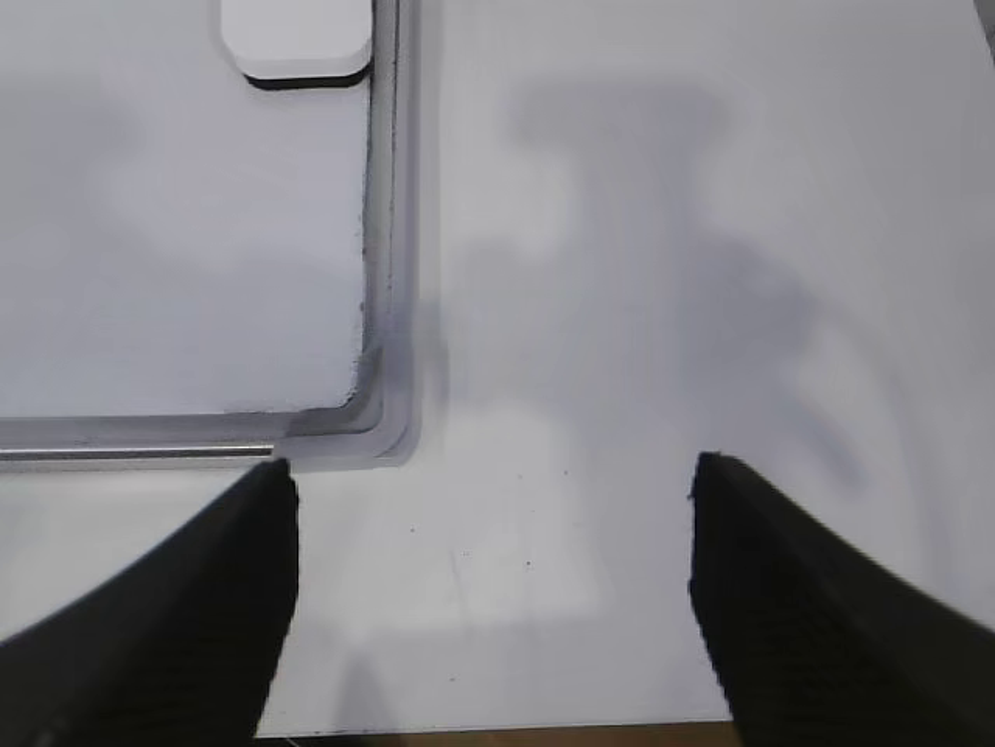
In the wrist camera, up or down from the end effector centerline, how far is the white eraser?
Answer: up: 5.6 centimetres
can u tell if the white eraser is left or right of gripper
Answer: left
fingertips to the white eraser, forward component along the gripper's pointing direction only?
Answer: ~25.3 centimetres
